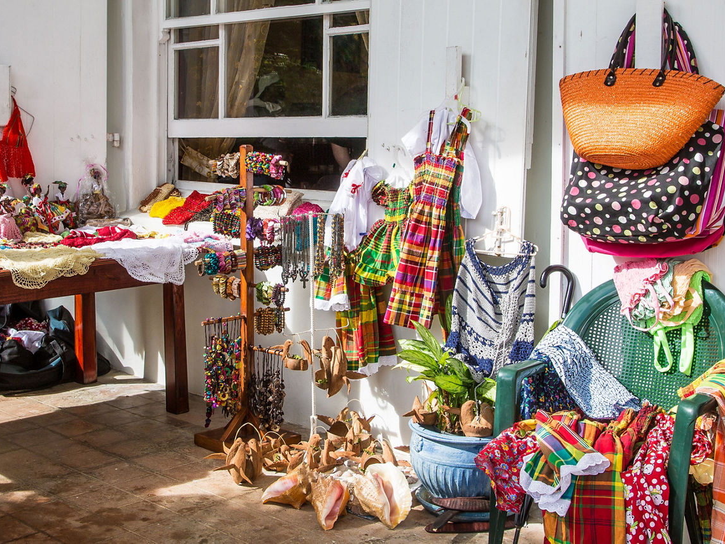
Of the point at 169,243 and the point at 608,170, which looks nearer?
the point at 608,170

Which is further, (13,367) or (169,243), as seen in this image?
(13,367)

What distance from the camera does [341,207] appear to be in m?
3.81

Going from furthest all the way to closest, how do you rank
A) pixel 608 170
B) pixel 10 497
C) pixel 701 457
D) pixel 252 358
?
pixel 252 358 > pixel 10 497 > pixel 608 170 > pixel 701 457

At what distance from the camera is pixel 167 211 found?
5.01 metres

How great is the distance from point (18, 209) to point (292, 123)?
1.69 meters

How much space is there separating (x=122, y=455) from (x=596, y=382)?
7.83 ft

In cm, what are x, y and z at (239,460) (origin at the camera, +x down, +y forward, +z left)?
(85, 348, 56)

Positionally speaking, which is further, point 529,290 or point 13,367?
point 13,367

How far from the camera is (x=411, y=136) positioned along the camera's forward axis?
354 centimetres

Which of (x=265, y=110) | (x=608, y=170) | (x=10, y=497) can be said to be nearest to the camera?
(x=608, y=170)

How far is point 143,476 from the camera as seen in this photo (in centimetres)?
360

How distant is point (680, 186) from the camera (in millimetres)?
2584

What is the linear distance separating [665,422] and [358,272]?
177cm

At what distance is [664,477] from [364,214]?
2052 millimetres

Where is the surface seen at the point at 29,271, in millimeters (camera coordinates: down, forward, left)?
(-1, 3495, 1516)

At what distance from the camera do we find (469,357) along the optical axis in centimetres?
329

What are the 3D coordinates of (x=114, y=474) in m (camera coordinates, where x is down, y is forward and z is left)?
(0.95, 3.60, 1.16)

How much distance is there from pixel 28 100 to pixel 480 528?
12.4 feet

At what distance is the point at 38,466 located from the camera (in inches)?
145

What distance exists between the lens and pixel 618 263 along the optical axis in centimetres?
300

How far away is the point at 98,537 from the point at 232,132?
2.78 meters

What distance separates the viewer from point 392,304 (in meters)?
3.56
